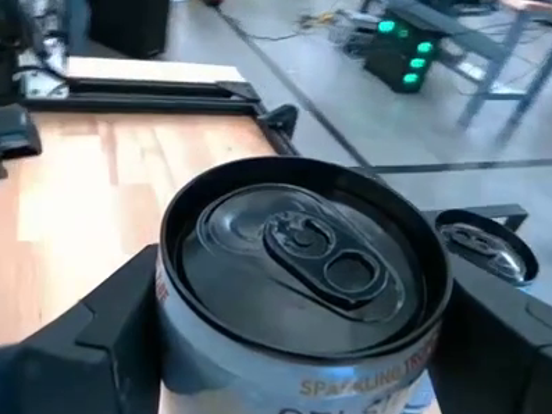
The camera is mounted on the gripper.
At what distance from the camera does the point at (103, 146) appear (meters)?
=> 0.558 m
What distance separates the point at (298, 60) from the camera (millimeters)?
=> 3279 mm
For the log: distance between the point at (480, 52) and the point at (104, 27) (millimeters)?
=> 2321 mm
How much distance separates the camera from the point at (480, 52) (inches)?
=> 116.3 in
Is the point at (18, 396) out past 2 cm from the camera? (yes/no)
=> Yes
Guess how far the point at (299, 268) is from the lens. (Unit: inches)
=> 3.4 in
